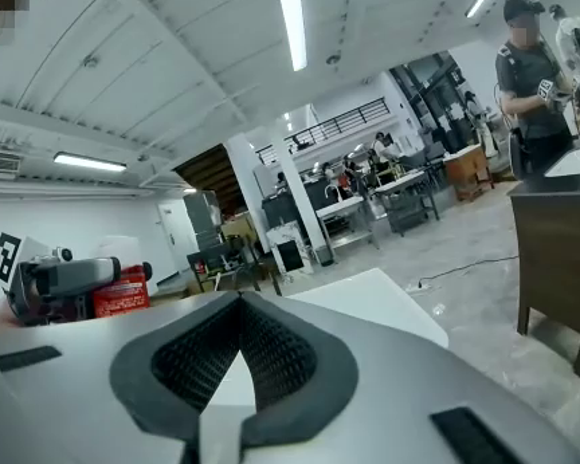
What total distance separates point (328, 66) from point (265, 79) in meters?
1.144

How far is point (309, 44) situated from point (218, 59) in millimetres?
1252

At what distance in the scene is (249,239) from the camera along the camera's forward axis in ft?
11.409

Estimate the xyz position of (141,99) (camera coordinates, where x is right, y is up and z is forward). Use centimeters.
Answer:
(-172.1, 155.3, 166.3)

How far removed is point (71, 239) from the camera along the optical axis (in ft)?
7.489

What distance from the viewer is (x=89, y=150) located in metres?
1.927

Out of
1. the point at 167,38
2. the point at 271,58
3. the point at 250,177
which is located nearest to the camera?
the point at 167,38

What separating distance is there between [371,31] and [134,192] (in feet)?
17.463

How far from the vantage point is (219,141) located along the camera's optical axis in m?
3.293

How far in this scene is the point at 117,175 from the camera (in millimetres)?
3048

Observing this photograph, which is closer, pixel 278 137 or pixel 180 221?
pixel 278 137

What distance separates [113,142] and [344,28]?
356.0cm

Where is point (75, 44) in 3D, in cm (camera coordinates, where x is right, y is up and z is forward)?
(-162.0, 143.9, 58.8)

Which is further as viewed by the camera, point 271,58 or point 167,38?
point 271,58

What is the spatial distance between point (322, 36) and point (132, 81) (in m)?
2.422

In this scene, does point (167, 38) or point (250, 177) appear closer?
point (167, 38)

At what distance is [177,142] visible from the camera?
10.175 feet

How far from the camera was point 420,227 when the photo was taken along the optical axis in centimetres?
307.8

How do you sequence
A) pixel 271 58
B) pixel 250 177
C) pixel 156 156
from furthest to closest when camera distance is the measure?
pixel 250 177 > pixel 156 156 > pixel 271 58

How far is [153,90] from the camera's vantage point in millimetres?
1629

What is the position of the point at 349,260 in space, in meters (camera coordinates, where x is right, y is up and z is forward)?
(0.873, -0.428, 3.064)

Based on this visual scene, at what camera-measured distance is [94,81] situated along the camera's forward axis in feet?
3.379

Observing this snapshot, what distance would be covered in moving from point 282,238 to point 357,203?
1.193m
